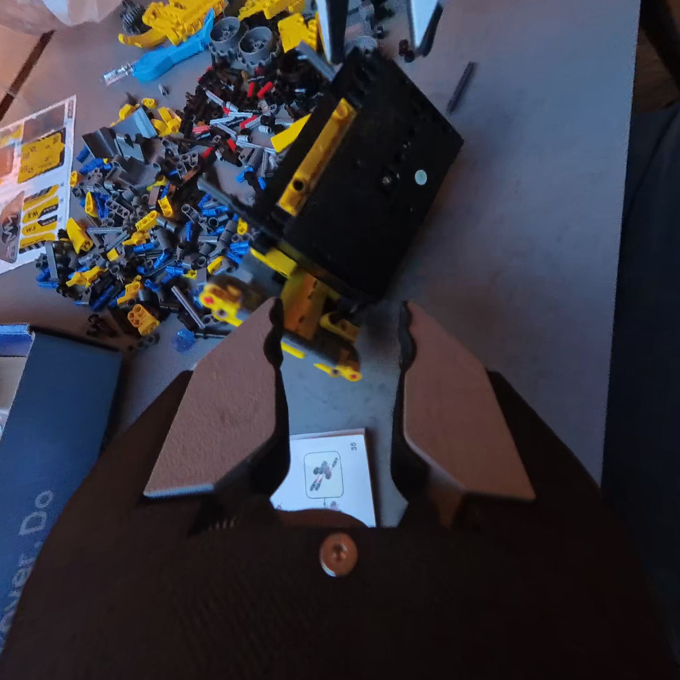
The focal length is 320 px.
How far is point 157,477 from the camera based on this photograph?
2.58 inches

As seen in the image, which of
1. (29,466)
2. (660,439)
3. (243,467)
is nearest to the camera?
(243,467)

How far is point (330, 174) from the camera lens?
0.14 metres

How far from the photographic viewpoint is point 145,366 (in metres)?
0.22

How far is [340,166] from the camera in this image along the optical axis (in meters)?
0.14

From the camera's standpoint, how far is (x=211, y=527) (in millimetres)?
63

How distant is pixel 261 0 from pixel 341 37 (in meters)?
0.22

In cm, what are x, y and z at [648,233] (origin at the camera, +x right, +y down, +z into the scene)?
(25.8, -8.9, 26.3)

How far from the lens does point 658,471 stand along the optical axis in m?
0.21

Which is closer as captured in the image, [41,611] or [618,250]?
[41,611]

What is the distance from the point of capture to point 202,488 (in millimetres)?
64

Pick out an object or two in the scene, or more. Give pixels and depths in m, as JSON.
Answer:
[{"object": "instruction booklet", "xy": [332, 474], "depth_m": 0.176}, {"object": "blue box", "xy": [44, 425], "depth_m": 0.172}, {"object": "grey table", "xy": [538, 239], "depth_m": 0.184}, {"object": "thin black axle", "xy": [460, 87], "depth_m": 0.216}]

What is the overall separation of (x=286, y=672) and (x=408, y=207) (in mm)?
166

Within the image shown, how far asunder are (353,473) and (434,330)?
102mm

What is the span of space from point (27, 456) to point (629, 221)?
0.45 metres

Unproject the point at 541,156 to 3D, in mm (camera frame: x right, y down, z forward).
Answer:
(126, -115, 196)

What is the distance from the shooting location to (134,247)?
0.797ft

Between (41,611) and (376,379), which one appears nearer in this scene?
(41,611)
